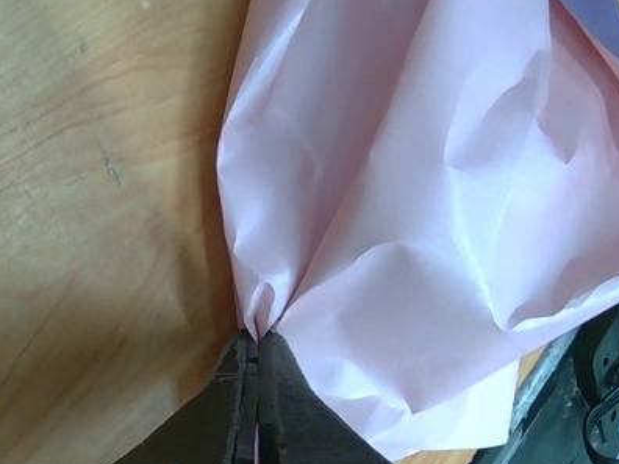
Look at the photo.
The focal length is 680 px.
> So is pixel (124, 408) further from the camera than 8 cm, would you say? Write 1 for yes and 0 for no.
1
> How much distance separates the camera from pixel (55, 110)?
Approx. 11.4 cm.
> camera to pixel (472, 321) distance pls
Approx. 14.4 cm.
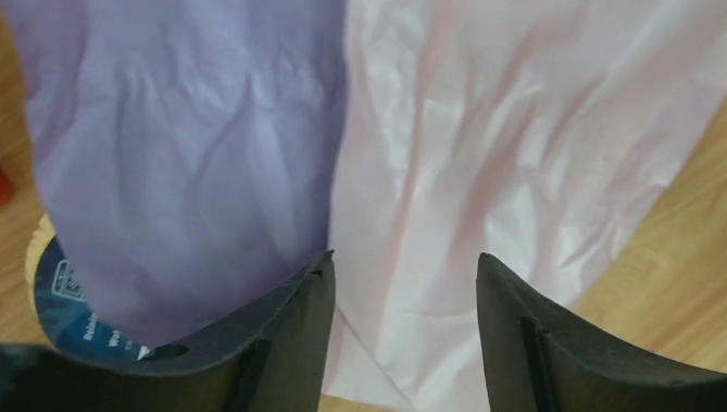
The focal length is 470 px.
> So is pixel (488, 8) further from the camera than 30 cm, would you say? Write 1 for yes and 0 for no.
0
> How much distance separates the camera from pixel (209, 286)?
Approx. 24.7 cm.
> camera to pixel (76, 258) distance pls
Approx. 21.3 cm.
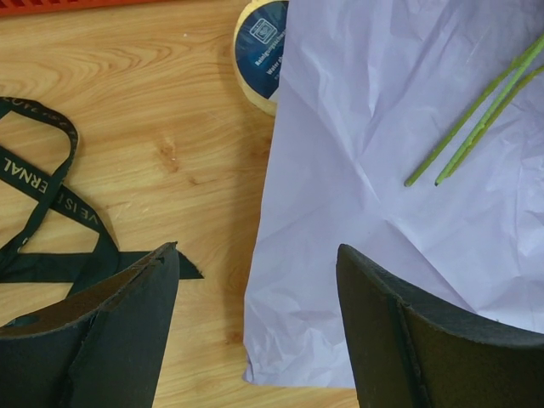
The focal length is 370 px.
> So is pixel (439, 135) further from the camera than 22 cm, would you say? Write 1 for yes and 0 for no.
1
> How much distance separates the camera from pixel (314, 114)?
Approx. 30.4 cm.
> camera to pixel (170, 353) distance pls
Approx. 30.6 cm.
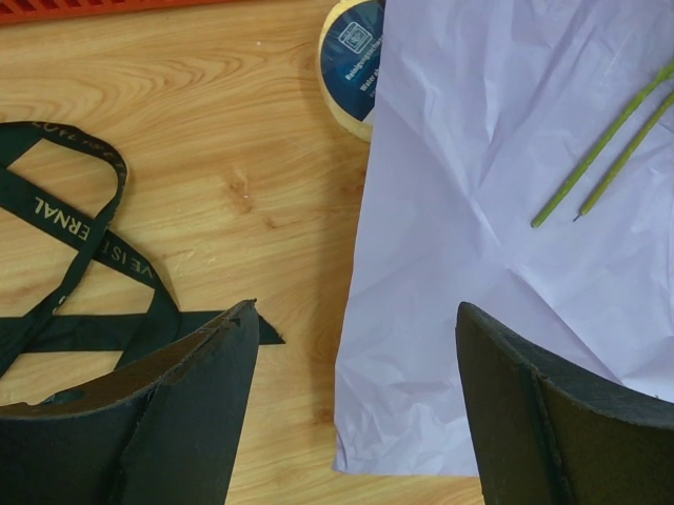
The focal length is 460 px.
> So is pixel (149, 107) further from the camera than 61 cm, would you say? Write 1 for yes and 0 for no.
0
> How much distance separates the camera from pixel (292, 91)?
Approx. 34.5 cm.
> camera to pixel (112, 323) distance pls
Approx. 31.3 cm.
